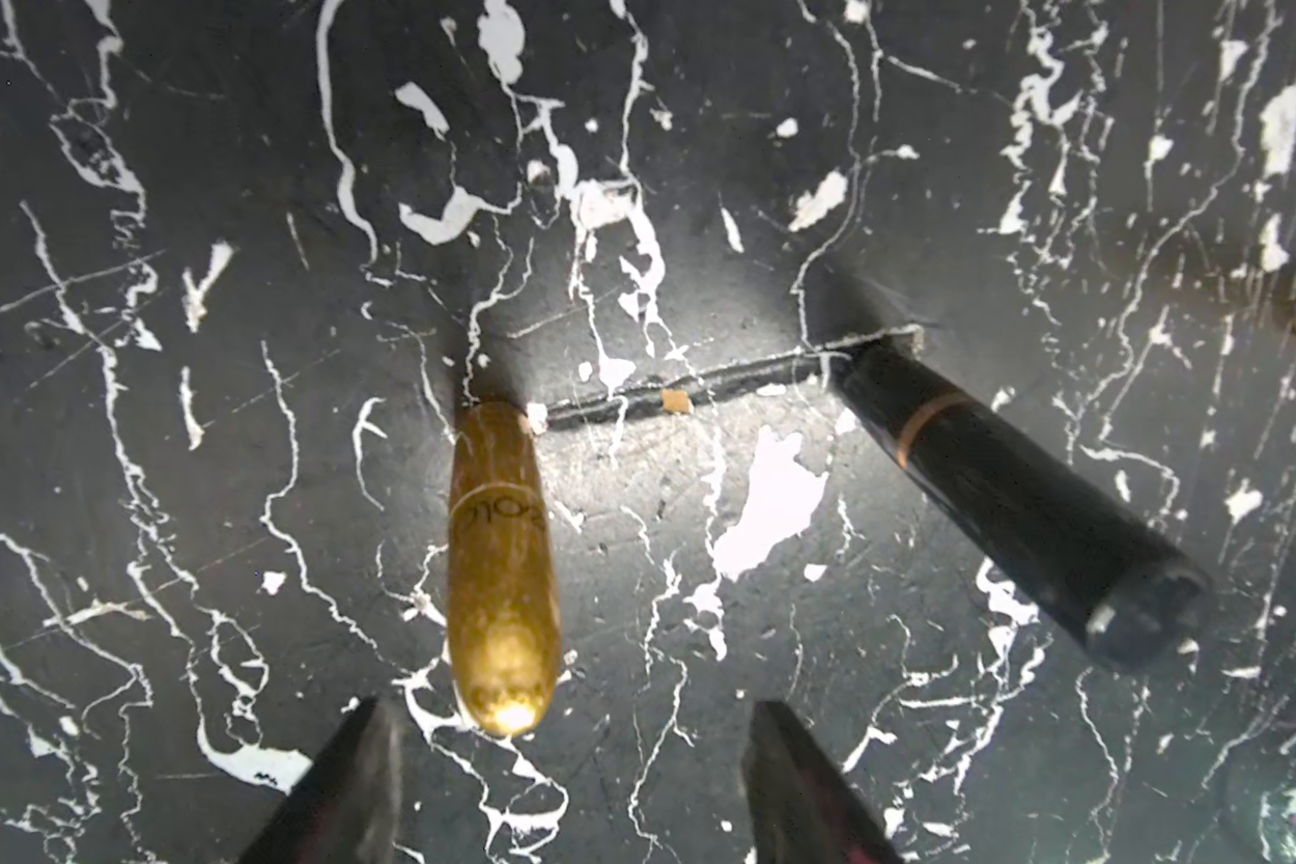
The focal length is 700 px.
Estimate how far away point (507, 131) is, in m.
0.139
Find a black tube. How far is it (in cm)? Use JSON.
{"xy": [1076, 553], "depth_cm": 10.4}
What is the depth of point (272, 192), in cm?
13.7
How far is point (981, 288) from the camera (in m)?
0.165
